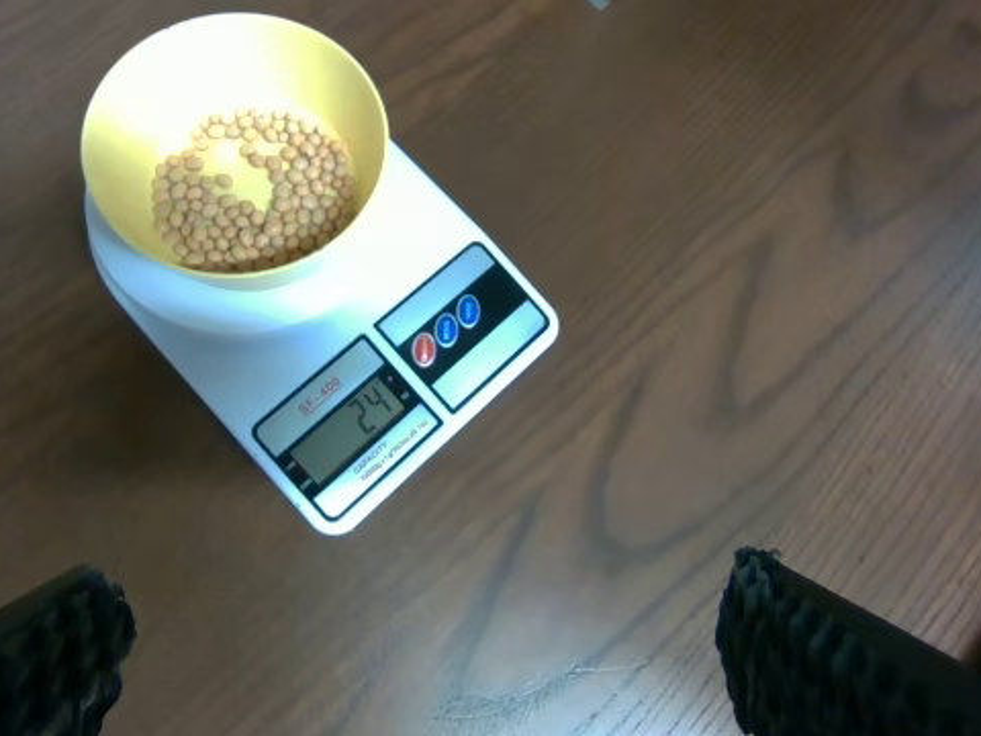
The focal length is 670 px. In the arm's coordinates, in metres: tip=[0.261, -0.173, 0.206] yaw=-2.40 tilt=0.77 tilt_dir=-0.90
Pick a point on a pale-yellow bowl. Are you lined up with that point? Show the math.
Pale-yellow bowl: pixel (223, 62)
Going straight down, the gripper lands at: (385, 589)
Gap right in the image: about -0.079 m
Gap up in the image: about 0.217 m
Image right, in the arm's axes = (cos(yaw), sin(yaw)) = (cos(-2.40), sin(-2.40)) = (-0.737, -0.675)
Image up, in the arm's axes = (-sin(yaw), cos(yaw)) = (0.675, -0.737)
Move = gap right * image right + gap up * image up = -0.079 * (-0.737, -0.675) + 0.217 * (0.675, -0.737) = (0.205, -0.107) m
Goal = tip + move = (0.261, -0.173) + (0.205, -0.107) = (0.466, -0.280) m
Distance to move = sqrt(0.205^2 + (-0.107)^2) = 0.231 m
Lined up (within 0.02 m)? 0.231 >= 0.02, so no
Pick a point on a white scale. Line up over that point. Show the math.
White scale: pixel (346, 364)
Going straight down, the gripper lands at: (385, 589)
Gap right in the image: about -0.021 m
Gap up in the image: about 0.097 m
Image right, in the arm's axes = (cos(yaw), sin(yaw)) = (cos(-2.40), sin(-2.40)) = (-0.737, -0.675)
Image up, in the arm's axes = (-sin(yaw), cos(yaw)) = (0.675, -0.737)
Move = gap right * image right + gap up * image up = -0.021 * (-0.737, -0.675) + 0.097 * (0.675, -0.737) = (0.081, -0.057) m
Goal = tip + move = (0.261, -0.173) + (0.081, -0.057) = (0.342, -0.230) m
Distance to move = sqrt(0.081^2 + (-0.057)^2) = 0.099 m
Lined up already (within 0.02 m)? 0.099 >= 0.02, so no
